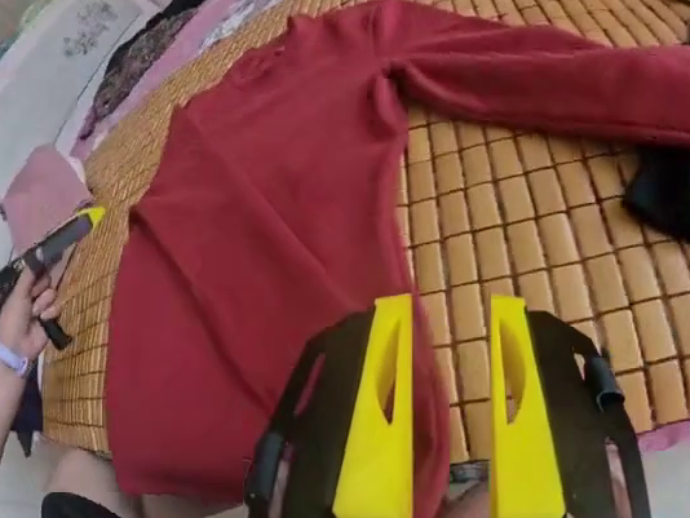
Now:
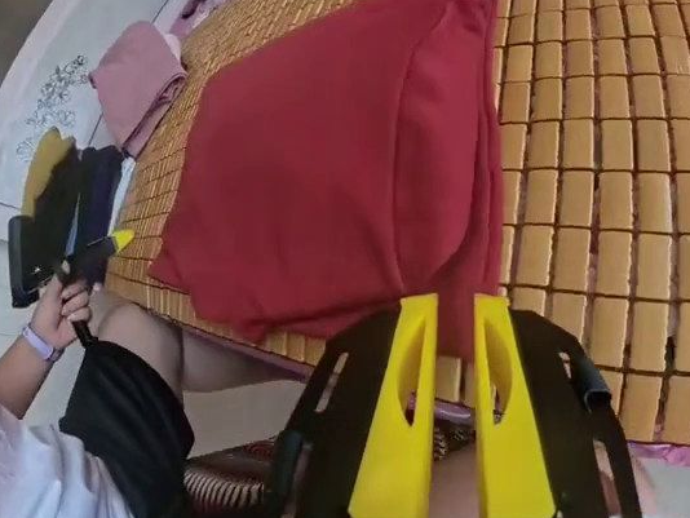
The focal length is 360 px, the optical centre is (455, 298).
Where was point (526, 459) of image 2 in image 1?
moved
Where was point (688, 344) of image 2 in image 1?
[618, 347]
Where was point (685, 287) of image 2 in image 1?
[602, 301]
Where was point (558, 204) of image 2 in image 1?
[478, 262]
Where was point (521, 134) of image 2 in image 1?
[431, 209]
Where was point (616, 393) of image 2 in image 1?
hidden
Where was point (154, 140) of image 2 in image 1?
[70, 271]
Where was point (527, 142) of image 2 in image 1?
[439, 215]
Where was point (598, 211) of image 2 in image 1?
[513, 259]
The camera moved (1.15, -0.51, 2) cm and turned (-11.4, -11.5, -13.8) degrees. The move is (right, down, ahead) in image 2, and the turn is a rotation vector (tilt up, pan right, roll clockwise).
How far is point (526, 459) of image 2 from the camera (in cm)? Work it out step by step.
Match in image 1: it moved, so can't triangulate
Depth by eye ≈ 6.8 cm
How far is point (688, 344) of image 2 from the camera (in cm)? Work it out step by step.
Match in image 1: (618, 347)
Lens distortion: too large to triangulate
Depth by eye ≈ 15.5 cm
